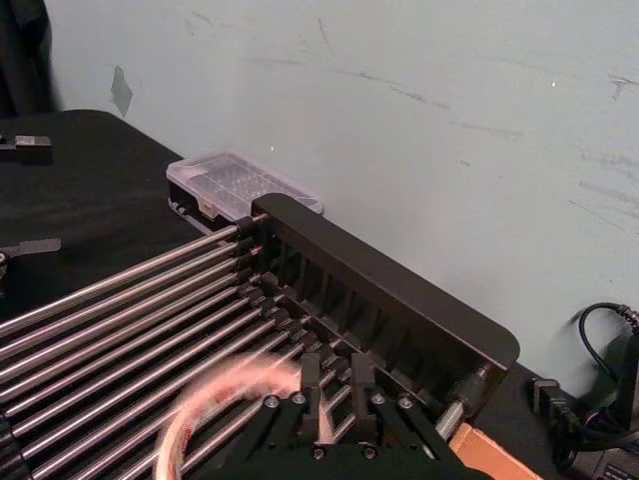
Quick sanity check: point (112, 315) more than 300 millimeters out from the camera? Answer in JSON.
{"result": false}
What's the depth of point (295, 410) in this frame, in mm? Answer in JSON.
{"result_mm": 151}
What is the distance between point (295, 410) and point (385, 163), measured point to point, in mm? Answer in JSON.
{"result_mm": 244}
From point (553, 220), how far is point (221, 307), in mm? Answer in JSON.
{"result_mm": 260}
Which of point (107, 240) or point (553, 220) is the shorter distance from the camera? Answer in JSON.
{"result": "point (553, 220)"}
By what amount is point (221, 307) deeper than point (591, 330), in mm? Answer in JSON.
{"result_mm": 52}
